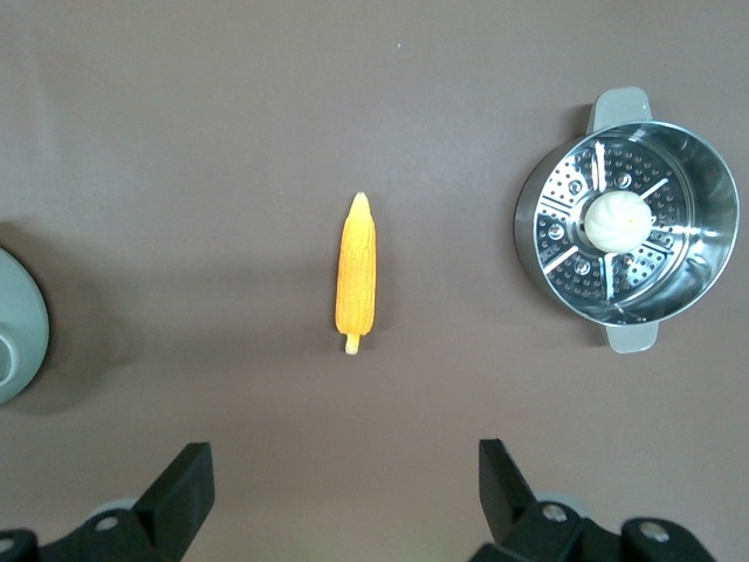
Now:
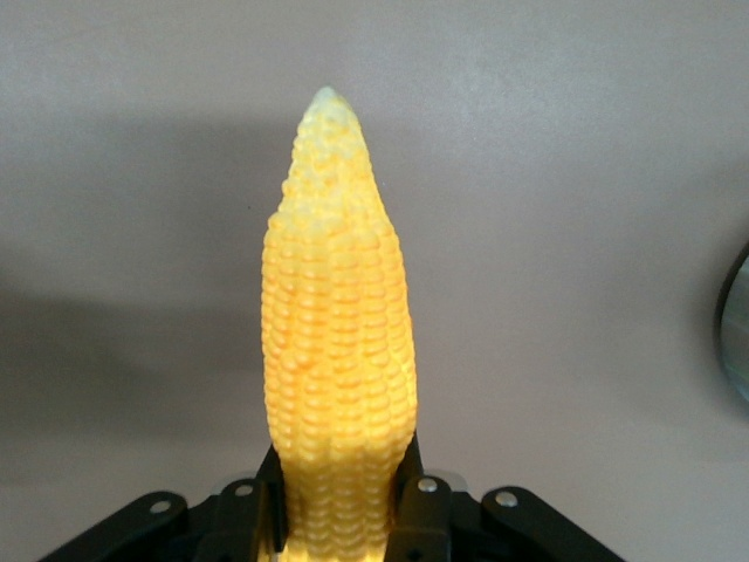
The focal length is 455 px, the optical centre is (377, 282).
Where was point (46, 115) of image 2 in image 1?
[114, 163]
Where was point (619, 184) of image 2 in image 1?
[433, 166]
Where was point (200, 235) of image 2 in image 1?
[199, 222]
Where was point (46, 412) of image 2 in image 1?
[105, 351]
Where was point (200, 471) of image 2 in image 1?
[204, 387]
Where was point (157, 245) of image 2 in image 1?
[174, 230]
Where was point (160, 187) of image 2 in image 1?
[175, 196]
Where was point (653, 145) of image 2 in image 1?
[447, 142]
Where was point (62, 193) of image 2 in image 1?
[121, 205]
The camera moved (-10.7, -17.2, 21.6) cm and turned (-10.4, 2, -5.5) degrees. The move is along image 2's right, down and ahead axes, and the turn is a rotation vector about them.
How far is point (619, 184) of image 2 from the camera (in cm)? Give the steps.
In image 1: (433, 166)
Lens distortion: small
Without the rotation = (433, 166) rotated by (10.4, -2, 5.5) degrees = (436, 79)
Disparity in x = 436 - 619 = -183 px
Pixels from centre = 436 - 377 = 59 px
Depth = (focal length * move right - pixels from centre * move ahead) / disparity = (455 * (-10.7) - 59 * 21.6) / (-183) = (-4868.5 - 1274.4) / (-183) = -6142.9 / (-183) = 33.6 cm
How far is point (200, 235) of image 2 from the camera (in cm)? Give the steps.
In image 1: (199, 222)
Lens distortion: small
Without the rotation = (199, 222) rotated by (10.4, -2, 5.5) degrees = (183, 114)
Disparity in y = 114 - 235 = -121 px
Pixels from centre = 114 - 282 = -168 px
Depth = (focal length * move down - pixels from centre * move ahead) / disparity = (455 * (-17.2) - (-168) * 21.6) / (-121) = (-7826 - (-3628.8)) / (-121) = -4197.2 / (-121) = 34.7 cm
